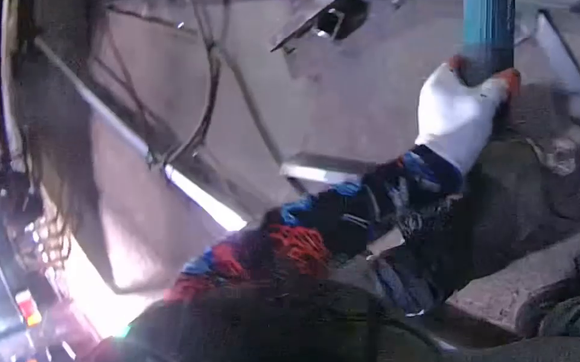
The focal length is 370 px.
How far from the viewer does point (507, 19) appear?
0.330m

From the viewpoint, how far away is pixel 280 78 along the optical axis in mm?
769

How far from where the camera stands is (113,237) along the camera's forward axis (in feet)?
6.202

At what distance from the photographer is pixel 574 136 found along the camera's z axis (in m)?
0.416

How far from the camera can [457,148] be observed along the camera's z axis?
12.68 inches

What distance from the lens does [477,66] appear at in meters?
0.338

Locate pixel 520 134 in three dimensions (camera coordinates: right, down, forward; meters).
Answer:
(0.334, -0.062, 0.461)

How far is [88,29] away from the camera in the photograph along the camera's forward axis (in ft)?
4.795

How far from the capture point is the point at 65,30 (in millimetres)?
1720

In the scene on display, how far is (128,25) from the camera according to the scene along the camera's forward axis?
3.865 ft
